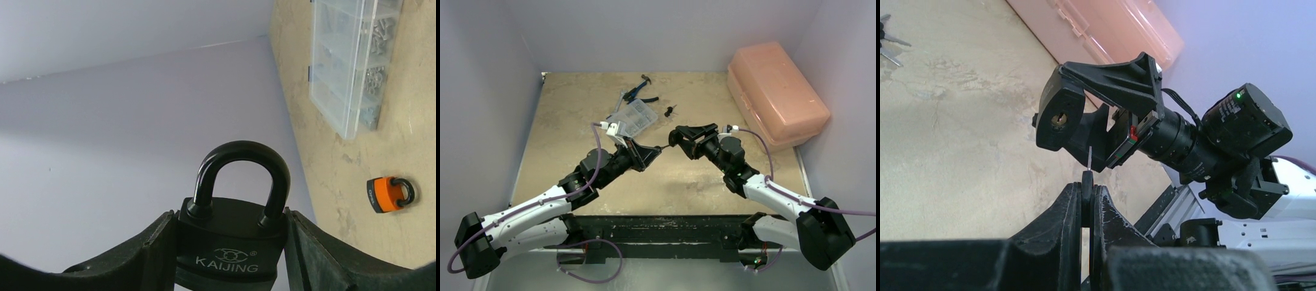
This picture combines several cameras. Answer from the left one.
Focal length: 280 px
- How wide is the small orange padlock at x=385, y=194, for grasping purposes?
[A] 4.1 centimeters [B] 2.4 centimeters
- [A]
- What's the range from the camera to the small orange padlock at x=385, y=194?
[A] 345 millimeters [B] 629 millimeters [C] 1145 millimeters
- [A]
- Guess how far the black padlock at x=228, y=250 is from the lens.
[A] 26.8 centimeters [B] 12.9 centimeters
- [B]
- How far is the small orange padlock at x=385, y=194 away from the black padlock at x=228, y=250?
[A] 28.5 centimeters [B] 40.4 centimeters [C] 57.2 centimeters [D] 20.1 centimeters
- [A]
